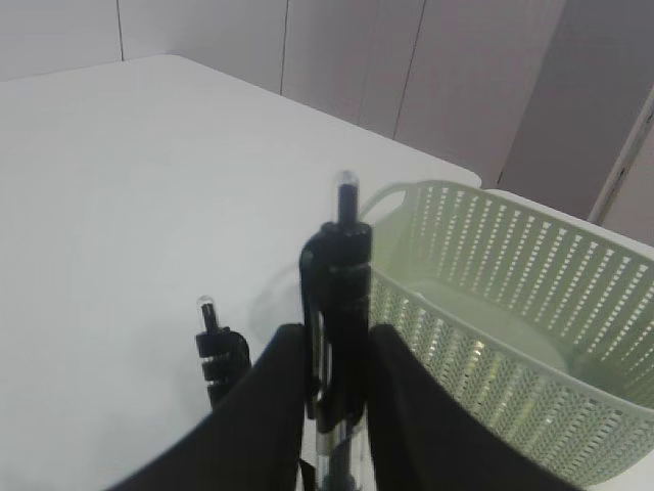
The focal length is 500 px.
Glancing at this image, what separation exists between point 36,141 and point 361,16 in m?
0.995

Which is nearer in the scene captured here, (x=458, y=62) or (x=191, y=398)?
(x=191, y=398)

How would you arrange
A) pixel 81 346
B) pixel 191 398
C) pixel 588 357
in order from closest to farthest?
1. pixel 191 398
2. pixel 81 346
3. pixel 588 357

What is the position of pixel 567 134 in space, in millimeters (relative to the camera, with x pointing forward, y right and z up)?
(1379, 652, 254)

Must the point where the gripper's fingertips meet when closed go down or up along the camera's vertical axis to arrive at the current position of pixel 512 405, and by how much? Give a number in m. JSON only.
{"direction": "down", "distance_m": 0.063}

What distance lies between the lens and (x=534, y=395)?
25.7cm

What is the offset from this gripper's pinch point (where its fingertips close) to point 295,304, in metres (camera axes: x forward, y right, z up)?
(0.279, -0.028, -0.029)

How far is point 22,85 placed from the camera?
0.705m

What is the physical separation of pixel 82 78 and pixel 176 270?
19.28 inches

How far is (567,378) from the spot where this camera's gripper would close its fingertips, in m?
0.170

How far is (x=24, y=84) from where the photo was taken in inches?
27.91

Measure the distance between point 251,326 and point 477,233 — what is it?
195 millimetres

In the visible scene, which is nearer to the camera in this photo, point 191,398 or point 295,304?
point 191,398

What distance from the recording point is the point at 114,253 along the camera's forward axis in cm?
42.5

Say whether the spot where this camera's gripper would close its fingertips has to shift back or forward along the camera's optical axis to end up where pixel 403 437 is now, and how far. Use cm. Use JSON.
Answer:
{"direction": "back", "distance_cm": 4.4}

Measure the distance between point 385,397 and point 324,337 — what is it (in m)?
0.021

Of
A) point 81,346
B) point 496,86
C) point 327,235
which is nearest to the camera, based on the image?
point 327,235

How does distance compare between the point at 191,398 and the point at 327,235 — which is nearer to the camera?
the point at 327,235

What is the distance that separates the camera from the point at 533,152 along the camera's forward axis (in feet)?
4.867

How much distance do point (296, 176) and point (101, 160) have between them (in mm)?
214

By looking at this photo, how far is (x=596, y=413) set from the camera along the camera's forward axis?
243 millimetres

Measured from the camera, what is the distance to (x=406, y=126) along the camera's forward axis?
1761 mm

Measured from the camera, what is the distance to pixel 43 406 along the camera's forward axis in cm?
29.9

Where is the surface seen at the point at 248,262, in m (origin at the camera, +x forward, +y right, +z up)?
(0.437, -0.069, -0.030)

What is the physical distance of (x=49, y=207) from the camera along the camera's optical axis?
1.533ft

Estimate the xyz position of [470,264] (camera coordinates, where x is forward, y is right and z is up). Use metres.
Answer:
(0.422, 0.120, -0.030)

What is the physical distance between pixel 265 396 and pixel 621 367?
360mm
